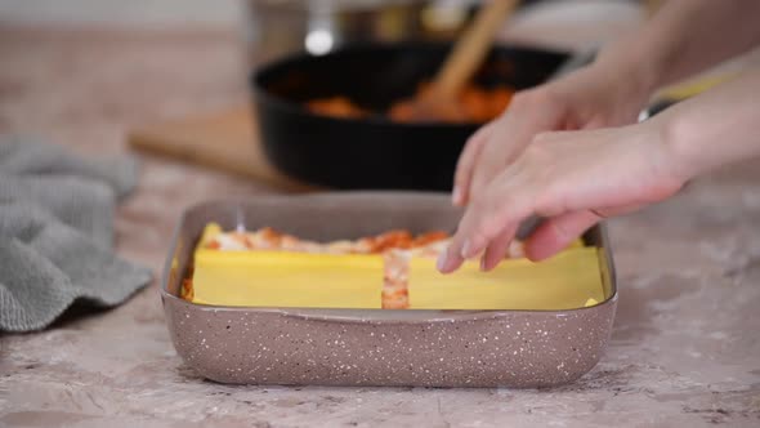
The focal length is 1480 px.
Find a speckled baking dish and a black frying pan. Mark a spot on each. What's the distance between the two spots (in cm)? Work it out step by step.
Speckled baking dish: pixel (374, 328), depth ≈ 81.6 cm
Black frying pan: pixel (375, 134), depth ≈ 113.4 cm
Difference in the image plane ≈ 12.4 cm
Depth difference = 113.4 - 81.6 = 31.8 cm
Total distance = √(difference in the image plane² + depth difference²) = √(12.4² + 31.8²) = 34.1 cm
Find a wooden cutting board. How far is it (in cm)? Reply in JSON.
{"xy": [215, 145], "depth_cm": 134.6}
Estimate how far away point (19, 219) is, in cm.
102.0
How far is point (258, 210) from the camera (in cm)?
101.2
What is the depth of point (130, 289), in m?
1.006
